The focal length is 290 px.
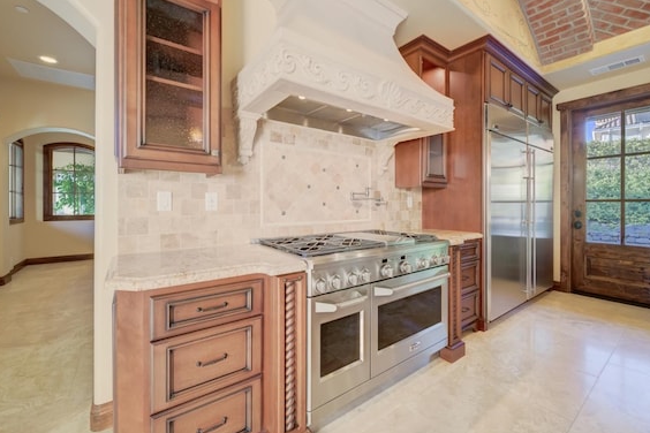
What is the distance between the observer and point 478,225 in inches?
106

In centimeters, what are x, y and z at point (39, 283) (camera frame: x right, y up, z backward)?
(-419, -98, -430)

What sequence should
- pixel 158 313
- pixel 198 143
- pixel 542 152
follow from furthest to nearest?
pixel 542 152, pixel 198 143, pixel 158 313

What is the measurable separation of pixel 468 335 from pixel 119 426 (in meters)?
2.58

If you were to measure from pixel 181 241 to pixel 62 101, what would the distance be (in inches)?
173

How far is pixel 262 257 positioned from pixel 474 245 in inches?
78.8

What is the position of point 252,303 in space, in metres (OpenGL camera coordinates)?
(-0.33, -0.39, -1.33)

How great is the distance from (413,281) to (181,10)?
2.05 m

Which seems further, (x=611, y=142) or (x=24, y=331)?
(x=611, y=142)

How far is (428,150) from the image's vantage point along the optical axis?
8.79 feet

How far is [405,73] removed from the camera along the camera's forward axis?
1.98 meters

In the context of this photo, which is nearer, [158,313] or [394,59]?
[158,313]

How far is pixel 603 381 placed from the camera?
1.98m

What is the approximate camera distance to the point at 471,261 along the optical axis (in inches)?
102

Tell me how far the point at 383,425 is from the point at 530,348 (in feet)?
5.24

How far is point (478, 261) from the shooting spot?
266cm

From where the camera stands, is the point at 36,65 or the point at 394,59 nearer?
the point at 394,59

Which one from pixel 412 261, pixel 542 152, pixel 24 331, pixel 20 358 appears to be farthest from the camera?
pixel 542 152

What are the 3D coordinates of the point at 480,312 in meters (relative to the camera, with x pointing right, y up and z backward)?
(1.44, -0.89, -2.73)

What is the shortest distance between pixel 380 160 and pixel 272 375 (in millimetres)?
2036

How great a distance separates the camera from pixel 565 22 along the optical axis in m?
2.88

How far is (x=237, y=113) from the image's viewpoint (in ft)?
5.92

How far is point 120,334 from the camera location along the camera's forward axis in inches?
44.9
